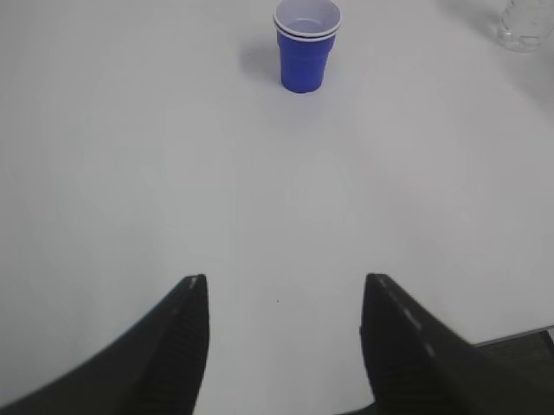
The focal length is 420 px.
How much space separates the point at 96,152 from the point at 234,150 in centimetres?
14.3

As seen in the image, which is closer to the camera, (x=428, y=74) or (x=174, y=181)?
(x=174, y=181)

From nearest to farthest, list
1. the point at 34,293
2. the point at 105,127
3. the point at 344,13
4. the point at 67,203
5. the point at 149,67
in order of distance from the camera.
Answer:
the point at 34,293, the point at 67,203, the point at 105,127, the point at 149,67, the point at 344,13

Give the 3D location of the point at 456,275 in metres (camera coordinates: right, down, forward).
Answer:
(0.158, 0.072, 0.377)

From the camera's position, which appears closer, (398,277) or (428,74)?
(398,277)

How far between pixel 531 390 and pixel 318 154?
393mm

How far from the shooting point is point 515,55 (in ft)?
1.814

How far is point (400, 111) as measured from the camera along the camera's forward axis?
0.491 meters

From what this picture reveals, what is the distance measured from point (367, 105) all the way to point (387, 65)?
3.08 inches

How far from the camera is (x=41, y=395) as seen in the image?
6.5 cm

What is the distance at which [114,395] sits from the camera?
65 mm

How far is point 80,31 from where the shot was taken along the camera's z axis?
0.558 metres

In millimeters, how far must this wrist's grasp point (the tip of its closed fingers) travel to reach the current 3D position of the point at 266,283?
254

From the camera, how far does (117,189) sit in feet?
1.380

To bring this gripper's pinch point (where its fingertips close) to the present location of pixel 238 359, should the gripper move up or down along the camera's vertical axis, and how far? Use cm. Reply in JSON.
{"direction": "down", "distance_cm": 9.8}

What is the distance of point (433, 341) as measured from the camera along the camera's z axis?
0.269ft

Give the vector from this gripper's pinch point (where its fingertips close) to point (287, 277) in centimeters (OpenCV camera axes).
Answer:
(0.7, 4.3, 25.3)

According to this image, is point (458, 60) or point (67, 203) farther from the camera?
point (458, 60)

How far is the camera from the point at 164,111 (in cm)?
48.2

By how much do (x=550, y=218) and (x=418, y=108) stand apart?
17.7 cm

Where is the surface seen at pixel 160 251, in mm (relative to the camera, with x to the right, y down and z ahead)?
(-105, 52, 385)

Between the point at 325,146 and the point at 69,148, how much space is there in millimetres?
269

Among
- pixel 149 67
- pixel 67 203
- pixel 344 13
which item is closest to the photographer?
pixel 67 203

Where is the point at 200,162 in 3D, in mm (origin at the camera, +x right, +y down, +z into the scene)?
(-80, -33, 443)

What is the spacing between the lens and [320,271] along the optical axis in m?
0.377

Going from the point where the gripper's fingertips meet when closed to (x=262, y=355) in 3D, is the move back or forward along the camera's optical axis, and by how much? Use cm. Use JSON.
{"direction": "forward", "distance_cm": 21.6}

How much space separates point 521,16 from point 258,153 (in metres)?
0.377
